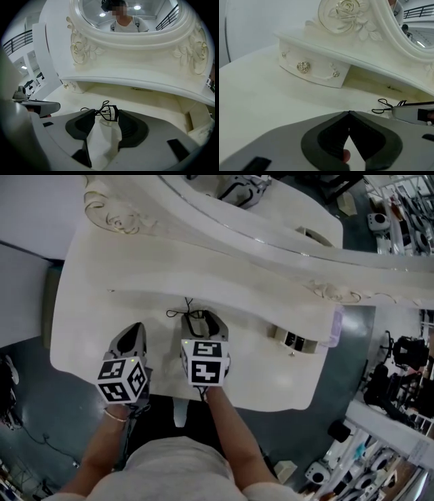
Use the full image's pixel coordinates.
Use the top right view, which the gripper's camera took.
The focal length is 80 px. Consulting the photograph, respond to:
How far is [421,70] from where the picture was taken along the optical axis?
0.192m

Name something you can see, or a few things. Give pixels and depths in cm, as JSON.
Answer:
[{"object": "curler", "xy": [388, 105], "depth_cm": 18.3}]

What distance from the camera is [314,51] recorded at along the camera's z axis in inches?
5.31

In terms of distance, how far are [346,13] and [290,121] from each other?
0.268 metres

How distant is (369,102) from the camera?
7.38 inches

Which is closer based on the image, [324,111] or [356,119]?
[356,119]

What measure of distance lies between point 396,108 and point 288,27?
373 millimetres

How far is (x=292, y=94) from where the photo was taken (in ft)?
0.537

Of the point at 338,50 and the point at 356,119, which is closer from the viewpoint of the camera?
the point at 356,119

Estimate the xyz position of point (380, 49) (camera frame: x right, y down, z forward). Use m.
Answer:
(0.166, -0.111, 0.206)

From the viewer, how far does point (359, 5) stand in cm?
14.7

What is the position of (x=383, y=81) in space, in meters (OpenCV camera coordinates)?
(0.206, -0.010, 0.260)

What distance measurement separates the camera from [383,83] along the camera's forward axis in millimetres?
264

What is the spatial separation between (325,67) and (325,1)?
0.644 feet

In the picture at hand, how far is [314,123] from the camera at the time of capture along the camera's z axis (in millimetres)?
88

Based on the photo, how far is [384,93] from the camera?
22.6cm

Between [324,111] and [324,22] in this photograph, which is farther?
[324,22]

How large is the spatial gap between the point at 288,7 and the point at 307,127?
1.122 ft
